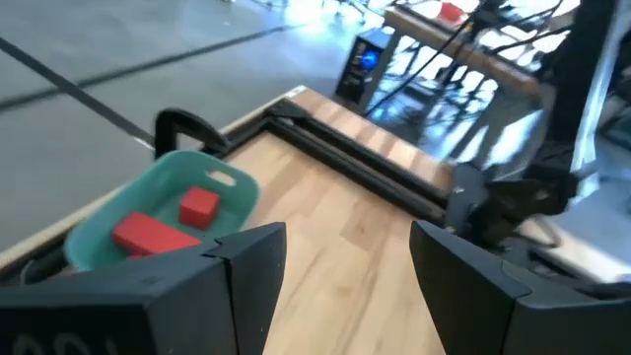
Should the operator aim the camera further right or left to frame the teal bin at [182, 171] in the middle? -> left
If the gripper sweeps from the far left of the camera view to the far right, does it pass the red block at [200, 200] before or after passing its current position? -> before
